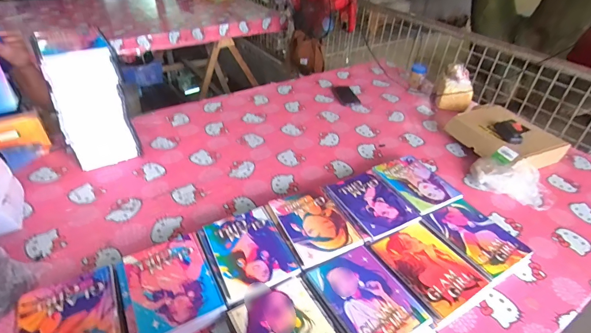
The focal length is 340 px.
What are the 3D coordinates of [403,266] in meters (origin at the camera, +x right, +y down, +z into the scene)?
(0.228, 0.210, 0.709)

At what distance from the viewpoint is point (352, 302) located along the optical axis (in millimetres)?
638

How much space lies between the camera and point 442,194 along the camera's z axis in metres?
0.892

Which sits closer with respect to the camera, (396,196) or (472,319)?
(472,319)

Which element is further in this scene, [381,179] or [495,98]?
[495,98]

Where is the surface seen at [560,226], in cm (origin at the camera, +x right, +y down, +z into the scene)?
(69.7, 15.7, 87.8)

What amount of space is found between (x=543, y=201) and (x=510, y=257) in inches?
12.28

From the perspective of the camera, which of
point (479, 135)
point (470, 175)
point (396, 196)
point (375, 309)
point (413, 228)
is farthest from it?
point (479, 135)

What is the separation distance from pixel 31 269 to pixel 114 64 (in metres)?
0.524

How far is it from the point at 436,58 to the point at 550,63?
1.717ft

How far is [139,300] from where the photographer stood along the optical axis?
626 mm

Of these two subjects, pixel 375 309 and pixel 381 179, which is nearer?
pixel 375 309

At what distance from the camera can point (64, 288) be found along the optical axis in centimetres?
64.4

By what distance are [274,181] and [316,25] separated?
146.1cm

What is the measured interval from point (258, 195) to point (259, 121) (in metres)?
0.406

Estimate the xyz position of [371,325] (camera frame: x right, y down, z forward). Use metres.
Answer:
(0.138, 0.287, 0.607)

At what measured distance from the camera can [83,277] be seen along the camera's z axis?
66.8cm

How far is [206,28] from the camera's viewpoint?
2.246m

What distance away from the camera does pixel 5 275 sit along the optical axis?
643 mm

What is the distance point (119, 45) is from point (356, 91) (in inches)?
57.97

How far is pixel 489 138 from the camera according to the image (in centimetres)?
107.1

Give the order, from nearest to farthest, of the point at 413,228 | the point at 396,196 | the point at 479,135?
the point at 413,228
the point at 396,196
the point at 479,135

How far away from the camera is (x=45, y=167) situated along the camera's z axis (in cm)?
99.3
